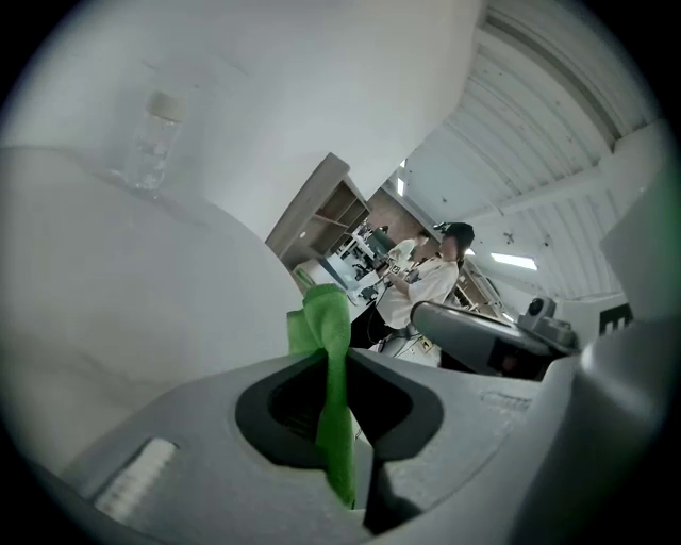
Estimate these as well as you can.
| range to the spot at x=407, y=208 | 423.6 cm |
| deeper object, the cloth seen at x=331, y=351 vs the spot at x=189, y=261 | the spot at x=189, y=261 |
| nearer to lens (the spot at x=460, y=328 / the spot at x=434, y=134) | the spot at x=460, y=328 |
